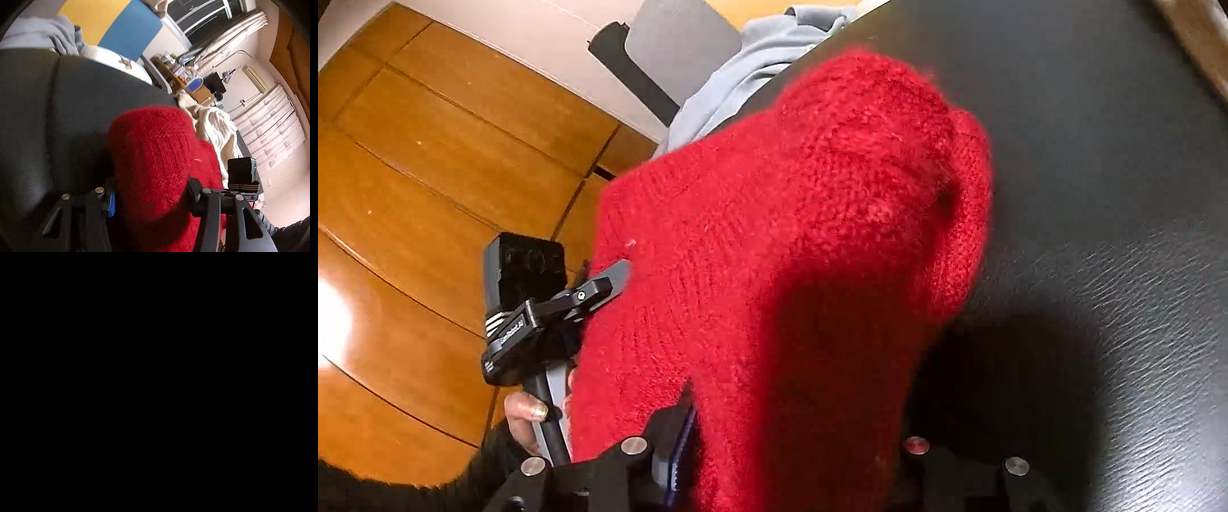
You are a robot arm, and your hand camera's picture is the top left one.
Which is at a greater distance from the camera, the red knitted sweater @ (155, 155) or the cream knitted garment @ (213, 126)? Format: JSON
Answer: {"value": "cream knitted garment"}
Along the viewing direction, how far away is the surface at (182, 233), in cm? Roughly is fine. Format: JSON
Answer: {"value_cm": 7}
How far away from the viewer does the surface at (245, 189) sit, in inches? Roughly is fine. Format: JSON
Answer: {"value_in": 7}
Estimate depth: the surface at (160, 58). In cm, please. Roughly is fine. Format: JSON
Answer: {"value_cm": 120}
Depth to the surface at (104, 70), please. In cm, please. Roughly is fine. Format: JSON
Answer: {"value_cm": 27}
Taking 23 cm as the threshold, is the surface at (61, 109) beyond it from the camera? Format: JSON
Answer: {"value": false}
